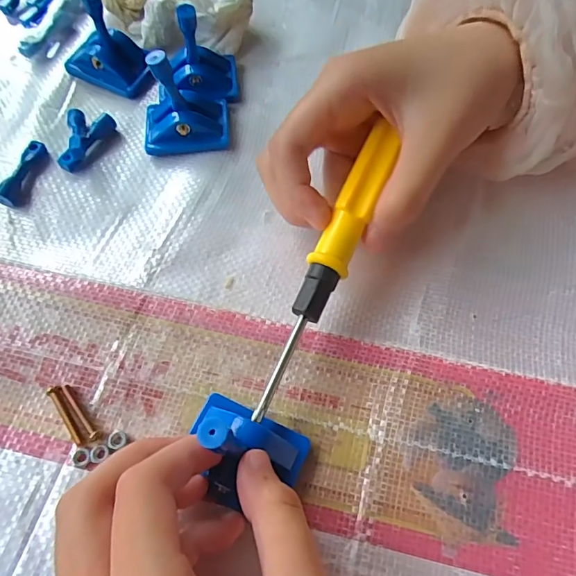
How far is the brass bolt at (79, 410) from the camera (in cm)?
18.3
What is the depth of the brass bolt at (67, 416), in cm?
18.2
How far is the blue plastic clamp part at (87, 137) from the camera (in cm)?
24.2
